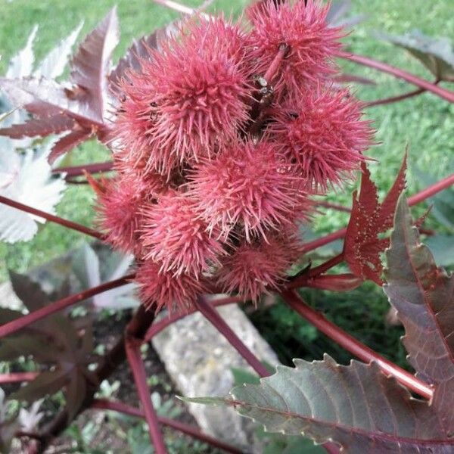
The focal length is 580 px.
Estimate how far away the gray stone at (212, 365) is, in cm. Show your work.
Opposite edges: (183, 317), (261, 453)
Actual size: about 12.4 cm
Apparent size = sqrt((261 - 183)^2 + (453 - 317)^2) = 157 px
Depth = focal length * actual size / apparent size = 580 * 12.4 / 157 = 45.8 cm
